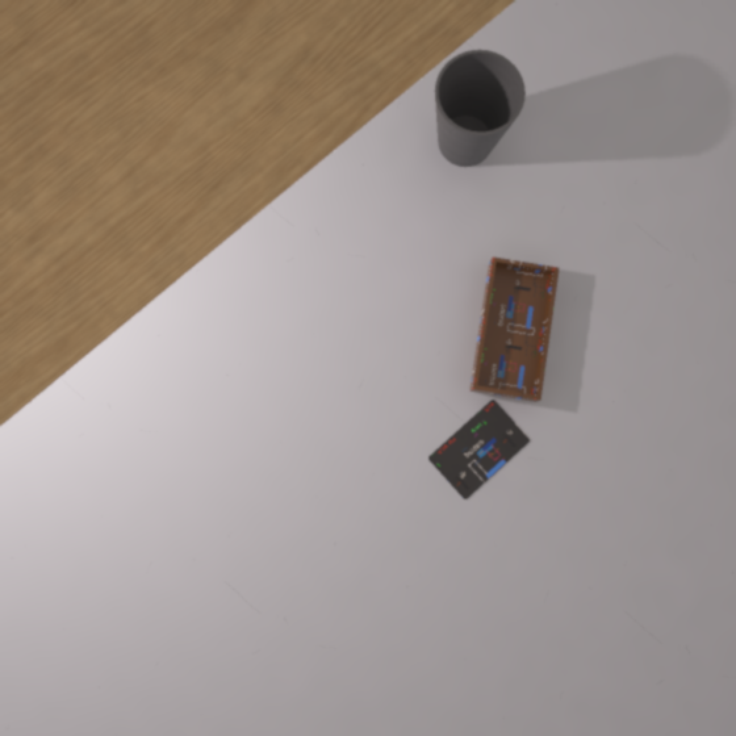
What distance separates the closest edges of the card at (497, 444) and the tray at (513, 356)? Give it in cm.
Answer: 0.4
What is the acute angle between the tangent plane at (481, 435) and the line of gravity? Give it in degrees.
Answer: 90
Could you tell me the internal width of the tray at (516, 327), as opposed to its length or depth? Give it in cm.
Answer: 5.6
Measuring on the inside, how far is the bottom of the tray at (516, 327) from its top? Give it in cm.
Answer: 1.7
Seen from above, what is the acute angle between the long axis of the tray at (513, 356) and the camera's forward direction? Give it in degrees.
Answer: 11
